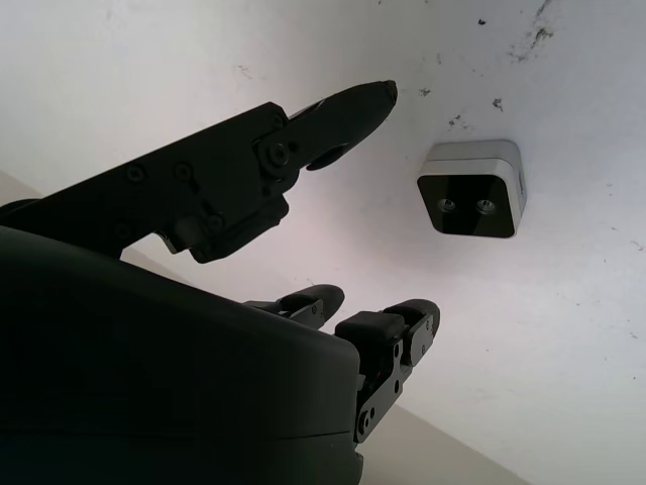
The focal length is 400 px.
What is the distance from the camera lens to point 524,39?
5.43 inches

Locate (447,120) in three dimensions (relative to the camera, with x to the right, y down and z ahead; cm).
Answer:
(5.3, -5.6, 18.0)

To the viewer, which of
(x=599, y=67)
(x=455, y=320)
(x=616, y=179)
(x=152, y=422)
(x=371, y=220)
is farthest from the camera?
(x=455, y=320)

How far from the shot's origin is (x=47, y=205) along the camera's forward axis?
6.5cm

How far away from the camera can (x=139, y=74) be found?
266 mm

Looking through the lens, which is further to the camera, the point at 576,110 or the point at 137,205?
the point at 576,110

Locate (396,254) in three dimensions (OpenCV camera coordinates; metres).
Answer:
(0.047, 0.008, 0.287)

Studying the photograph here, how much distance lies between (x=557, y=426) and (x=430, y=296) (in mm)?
217

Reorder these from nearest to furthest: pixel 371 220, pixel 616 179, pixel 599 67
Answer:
pixel 599 67 → pixel 616 179 → pixel 371 220

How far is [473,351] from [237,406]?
324 mm

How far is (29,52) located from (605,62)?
0.393 meters

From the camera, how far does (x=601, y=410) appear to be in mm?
317

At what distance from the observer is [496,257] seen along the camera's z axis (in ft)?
0.774

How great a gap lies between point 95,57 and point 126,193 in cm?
26.8

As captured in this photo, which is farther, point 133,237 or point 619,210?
point 619,210

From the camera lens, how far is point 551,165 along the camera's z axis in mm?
171

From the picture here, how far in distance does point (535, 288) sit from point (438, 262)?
61 mm

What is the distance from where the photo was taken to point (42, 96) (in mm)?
370

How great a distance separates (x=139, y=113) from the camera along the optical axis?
0.306m

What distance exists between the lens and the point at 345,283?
36.5cm

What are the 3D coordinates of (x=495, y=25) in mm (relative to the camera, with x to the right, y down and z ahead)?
(58, -77, 139)

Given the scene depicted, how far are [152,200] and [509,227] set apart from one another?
0.157 metres
